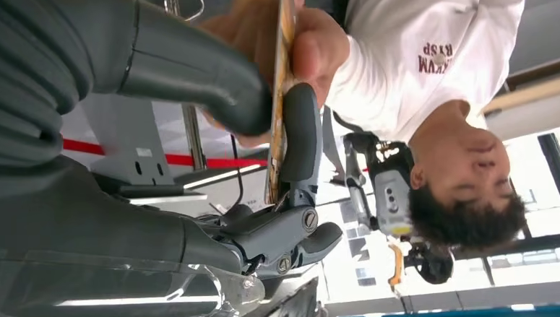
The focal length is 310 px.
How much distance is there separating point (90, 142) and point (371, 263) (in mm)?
4581

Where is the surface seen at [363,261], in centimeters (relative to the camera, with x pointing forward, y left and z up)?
(482.1, -129.5, -158.9)

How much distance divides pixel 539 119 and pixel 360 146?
1.55 meters

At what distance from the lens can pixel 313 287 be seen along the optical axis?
131.08 inches

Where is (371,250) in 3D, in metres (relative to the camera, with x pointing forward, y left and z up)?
(4.822, -1.407, -1.421)

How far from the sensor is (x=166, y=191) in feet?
3.43

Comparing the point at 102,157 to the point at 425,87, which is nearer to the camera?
the point at 425,87

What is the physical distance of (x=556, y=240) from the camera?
375.8cm

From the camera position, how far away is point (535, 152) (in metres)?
3.90

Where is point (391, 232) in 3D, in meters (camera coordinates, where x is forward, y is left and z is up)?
(1.707, -0.609, -0.404)

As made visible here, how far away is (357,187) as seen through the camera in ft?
6.38

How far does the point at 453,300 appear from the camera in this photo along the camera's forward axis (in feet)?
13.62

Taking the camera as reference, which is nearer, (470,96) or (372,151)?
(470,96)

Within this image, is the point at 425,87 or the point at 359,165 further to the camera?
the point at 359,165

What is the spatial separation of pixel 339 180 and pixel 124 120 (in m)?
2.64

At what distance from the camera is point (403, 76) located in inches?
24.56

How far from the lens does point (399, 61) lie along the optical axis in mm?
626

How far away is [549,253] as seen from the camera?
3819 mm

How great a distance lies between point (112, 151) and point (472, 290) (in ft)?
15.67

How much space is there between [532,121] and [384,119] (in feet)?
8.04

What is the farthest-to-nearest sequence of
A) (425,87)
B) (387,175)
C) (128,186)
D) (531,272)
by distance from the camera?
(531,272)
(387,175)
(128,186)
(425,87)

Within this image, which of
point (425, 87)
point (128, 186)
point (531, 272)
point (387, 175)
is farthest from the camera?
point (531, 272)

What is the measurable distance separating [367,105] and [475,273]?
4566 millimetres
